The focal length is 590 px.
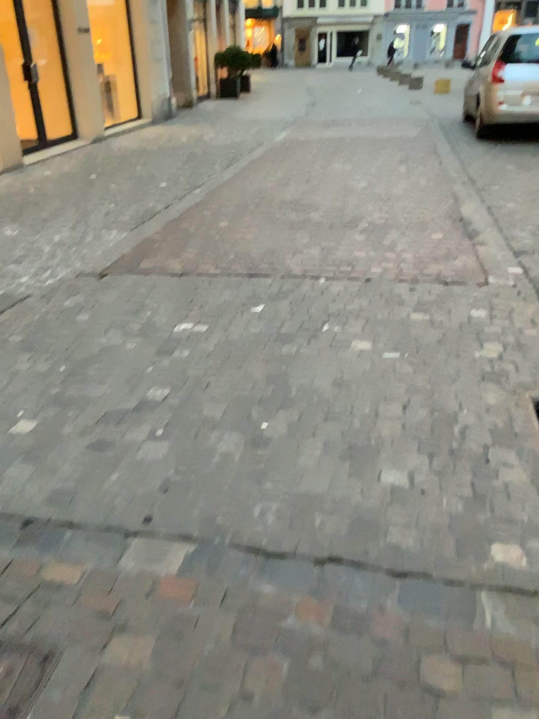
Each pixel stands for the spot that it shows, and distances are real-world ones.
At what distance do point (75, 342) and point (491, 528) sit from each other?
2.16 metres

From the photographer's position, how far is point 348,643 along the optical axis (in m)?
1.42

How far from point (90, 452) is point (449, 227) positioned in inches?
134

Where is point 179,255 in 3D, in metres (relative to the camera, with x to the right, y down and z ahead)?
(-0.64, -0.69, 4.26)

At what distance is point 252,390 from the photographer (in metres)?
2.50

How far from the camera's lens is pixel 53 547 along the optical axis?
5.66ft

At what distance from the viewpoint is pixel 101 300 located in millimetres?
3568

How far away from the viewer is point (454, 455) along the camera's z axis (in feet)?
6.89

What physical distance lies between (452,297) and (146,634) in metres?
2.64

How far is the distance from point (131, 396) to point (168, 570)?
1006 mm

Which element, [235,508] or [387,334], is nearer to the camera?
[235,508]

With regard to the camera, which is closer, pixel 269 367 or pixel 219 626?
pixel 219 626

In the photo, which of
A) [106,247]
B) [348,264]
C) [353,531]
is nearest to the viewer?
[353,531]

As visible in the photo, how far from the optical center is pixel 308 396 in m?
2.45

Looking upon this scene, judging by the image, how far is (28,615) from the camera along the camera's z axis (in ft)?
4.97

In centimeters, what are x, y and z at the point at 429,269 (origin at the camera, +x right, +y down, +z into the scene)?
(106, -54, 390)

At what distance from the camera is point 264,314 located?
3.24 metres

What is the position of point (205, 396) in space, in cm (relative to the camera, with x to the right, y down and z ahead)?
(-26, 19, 247)

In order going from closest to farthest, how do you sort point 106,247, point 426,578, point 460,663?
point 460,663 → point 426,578 → point 106,247

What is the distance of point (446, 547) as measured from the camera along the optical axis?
1.70 m

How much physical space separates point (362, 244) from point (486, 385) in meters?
1.96

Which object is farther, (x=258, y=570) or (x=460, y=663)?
(x=258, y=570)

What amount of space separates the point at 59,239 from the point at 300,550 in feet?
12.3
